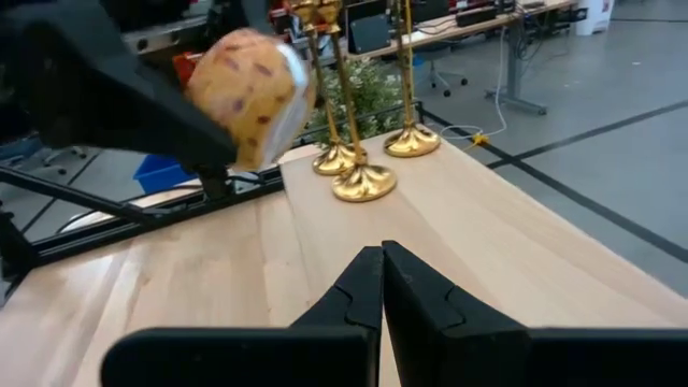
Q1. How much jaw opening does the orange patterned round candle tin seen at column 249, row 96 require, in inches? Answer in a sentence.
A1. Side to side, the width of the orange patterned round candle tin seen at column 249, row 96 is about 1.8in.

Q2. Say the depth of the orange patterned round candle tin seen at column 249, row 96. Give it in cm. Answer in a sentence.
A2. The distance from the camera to the orange patterned round candle tin seen at column 249, row 96 is 13.6cm.

